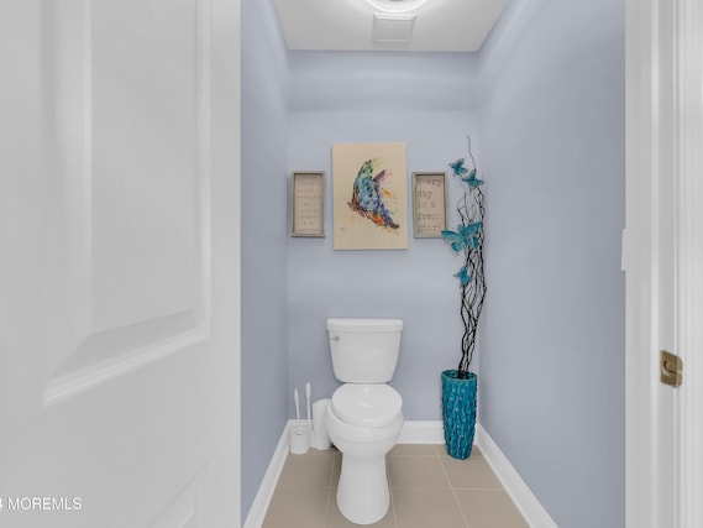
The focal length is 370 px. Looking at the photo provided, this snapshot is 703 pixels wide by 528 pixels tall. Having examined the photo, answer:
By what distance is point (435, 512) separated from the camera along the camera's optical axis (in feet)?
5.41

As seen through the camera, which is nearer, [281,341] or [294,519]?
[294,519]

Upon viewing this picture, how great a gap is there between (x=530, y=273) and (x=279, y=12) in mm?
1843

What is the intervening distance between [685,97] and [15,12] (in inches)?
36.1

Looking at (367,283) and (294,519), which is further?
(367,283)

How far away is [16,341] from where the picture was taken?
26 cm

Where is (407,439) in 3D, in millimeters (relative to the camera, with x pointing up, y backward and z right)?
(-1067, -2278, 338)

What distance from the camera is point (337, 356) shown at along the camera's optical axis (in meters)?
2.18

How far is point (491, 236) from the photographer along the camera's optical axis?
211 cm

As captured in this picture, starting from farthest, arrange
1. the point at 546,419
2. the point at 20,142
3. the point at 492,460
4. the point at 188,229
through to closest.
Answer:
the point at 492,460 > the point at 546,419 > the point at 188,229 > the point at 20,142

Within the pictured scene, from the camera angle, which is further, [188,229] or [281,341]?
[281,341]

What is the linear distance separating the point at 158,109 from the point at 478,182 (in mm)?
2009

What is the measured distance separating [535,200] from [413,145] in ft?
3.17

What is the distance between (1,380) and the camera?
249 millimetres

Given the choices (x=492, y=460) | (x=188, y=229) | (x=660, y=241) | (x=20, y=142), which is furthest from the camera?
(x=492, y=460)

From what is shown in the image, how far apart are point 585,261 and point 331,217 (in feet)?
4.75

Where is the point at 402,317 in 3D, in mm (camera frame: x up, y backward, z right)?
(-330, -2325, 315)

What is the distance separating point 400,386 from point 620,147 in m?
1.72

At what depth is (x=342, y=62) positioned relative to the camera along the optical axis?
2317mm

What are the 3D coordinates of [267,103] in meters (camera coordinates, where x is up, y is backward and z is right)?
(0.77, -1.80, -0.40)

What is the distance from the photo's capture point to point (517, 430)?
1746 millimetres

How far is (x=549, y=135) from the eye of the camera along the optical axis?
149cm

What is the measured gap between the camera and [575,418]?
4.22 feet
